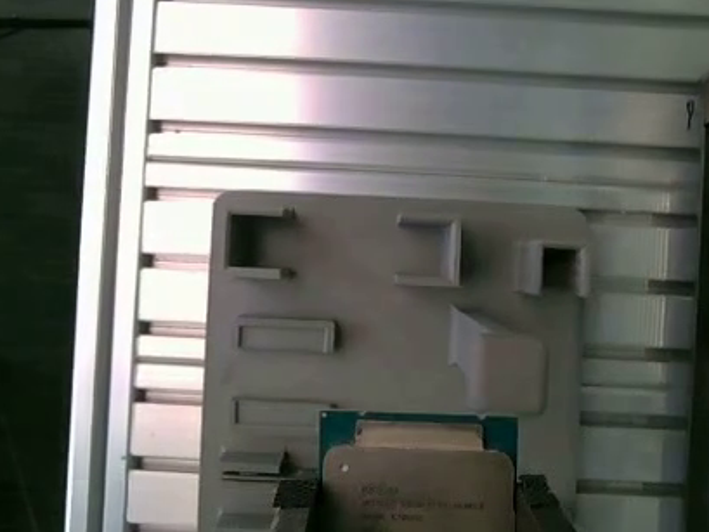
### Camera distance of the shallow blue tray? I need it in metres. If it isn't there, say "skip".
skip

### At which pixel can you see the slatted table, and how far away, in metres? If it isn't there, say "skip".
(430, 75), 0.405 metres

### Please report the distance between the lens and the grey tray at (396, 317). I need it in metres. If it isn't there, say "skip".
Along the camera's viewing axis, the grey tray at (396, 317) is 0.400 metres out.

